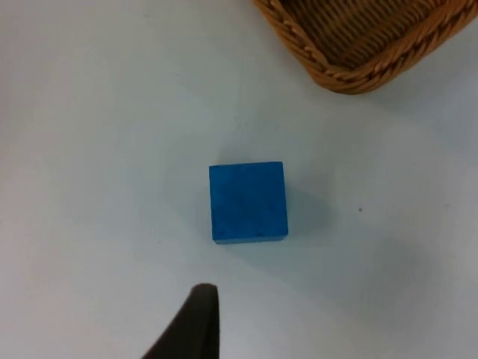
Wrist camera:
For a two-finger grasp, how wide is the blue block (centimetres)? Return JSON.
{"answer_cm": 4.9}

Do you think the blue block or the basket is closer to the camera? Return JSON.
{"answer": "blue block"}

